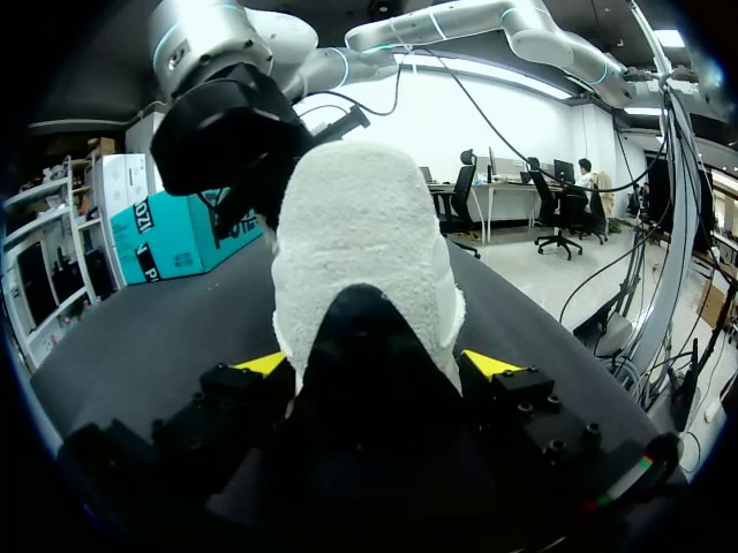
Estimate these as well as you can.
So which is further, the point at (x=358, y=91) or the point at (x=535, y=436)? point at (x=358, y=91)
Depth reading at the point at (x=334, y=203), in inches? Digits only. 2.8
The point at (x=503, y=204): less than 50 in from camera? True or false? False.
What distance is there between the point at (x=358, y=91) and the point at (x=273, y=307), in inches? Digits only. 135.3
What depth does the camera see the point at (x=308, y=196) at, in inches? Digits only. 2.8
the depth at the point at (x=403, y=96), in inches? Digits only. 105.0
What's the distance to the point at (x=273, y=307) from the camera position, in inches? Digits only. 8.7
